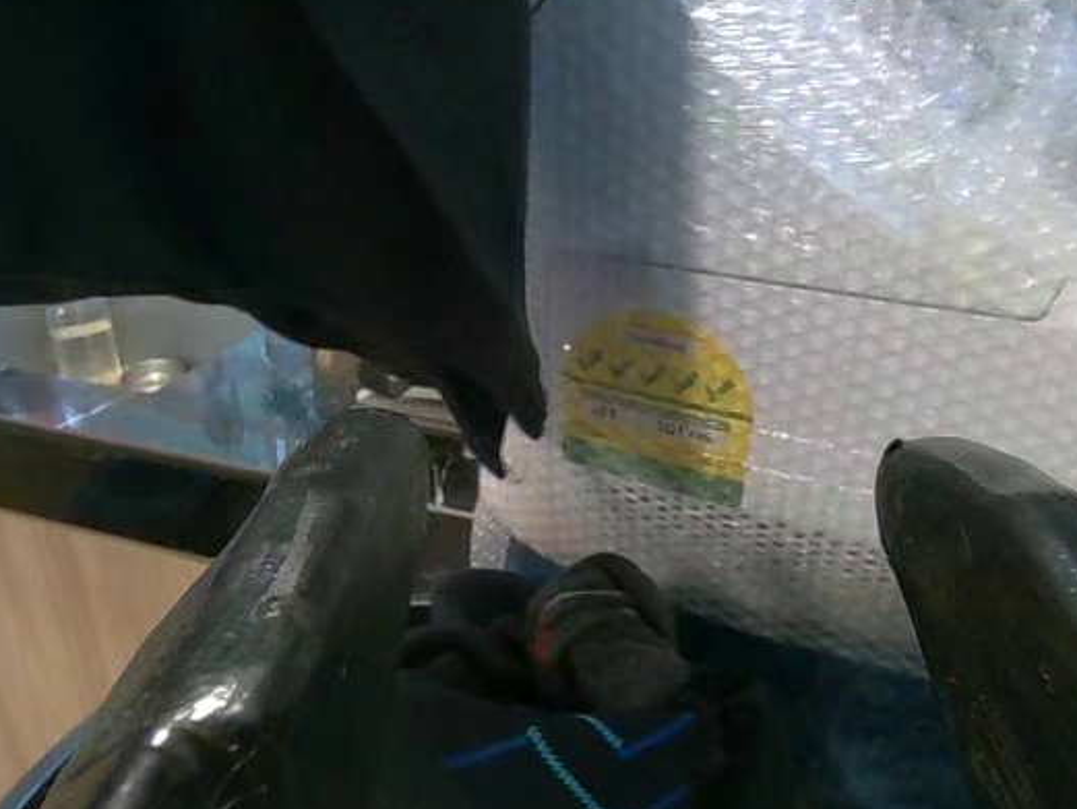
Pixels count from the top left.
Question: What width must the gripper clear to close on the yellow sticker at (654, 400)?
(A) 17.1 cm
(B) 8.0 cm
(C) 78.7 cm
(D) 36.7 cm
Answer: (B)

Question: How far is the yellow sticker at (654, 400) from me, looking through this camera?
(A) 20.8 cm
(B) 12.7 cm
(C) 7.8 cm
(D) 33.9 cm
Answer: (D)

